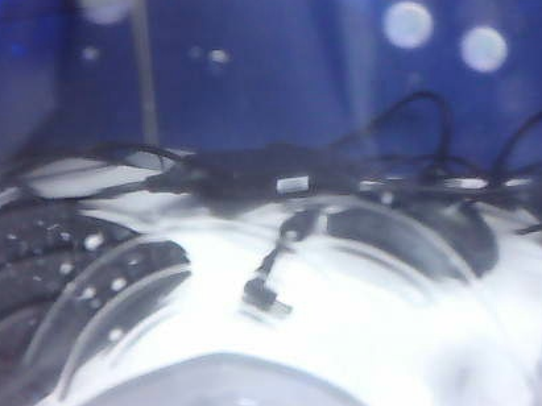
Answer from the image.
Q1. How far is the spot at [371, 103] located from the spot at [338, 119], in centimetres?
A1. 4.0 centimetres

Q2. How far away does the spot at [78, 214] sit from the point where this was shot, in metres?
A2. 0.341 metres

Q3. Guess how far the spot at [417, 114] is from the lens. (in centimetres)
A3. 57.9 centimetres

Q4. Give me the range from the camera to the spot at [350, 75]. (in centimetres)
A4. 60.1 centimetres

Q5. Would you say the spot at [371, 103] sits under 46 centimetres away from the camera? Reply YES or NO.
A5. NO

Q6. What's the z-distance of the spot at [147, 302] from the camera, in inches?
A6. 12.1 inches

